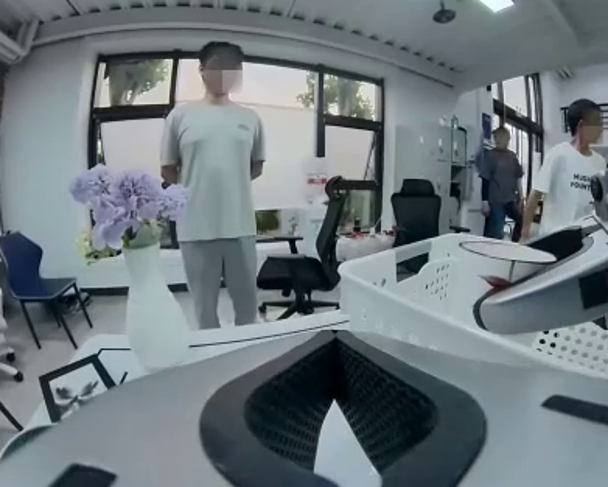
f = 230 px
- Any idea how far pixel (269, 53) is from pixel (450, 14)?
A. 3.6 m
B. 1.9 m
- B
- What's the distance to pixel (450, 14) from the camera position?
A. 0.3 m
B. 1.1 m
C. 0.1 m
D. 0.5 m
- B
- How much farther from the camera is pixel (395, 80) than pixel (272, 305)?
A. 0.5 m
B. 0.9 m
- A
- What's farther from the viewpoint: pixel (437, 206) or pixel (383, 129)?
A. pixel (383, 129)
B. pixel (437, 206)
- A
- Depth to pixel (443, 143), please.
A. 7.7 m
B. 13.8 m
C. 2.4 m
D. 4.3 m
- C
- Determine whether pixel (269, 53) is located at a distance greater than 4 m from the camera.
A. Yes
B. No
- B
